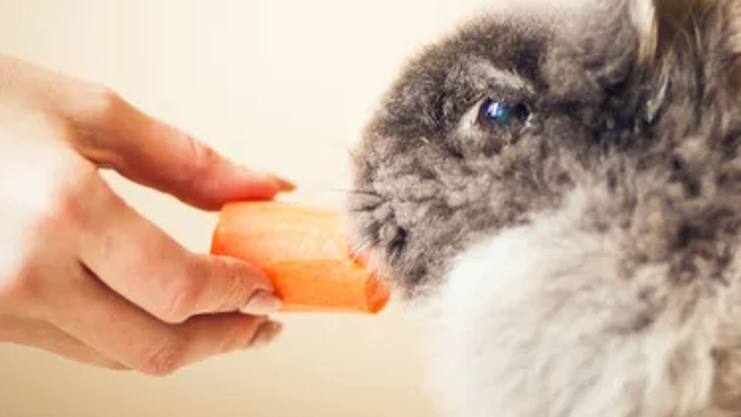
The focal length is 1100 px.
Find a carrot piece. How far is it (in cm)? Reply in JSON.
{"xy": [301, 255], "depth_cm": 30.7}
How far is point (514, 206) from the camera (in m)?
0.27
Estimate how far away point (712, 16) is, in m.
0.27
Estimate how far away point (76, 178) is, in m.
0.26
